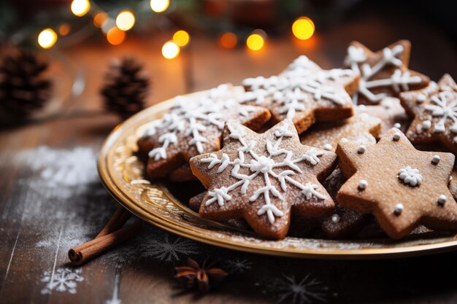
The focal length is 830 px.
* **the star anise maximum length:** 0.027 meters
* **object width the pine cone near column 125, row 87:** 0.034 meters
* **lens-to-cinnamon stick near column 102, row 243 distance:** 0.479 meters
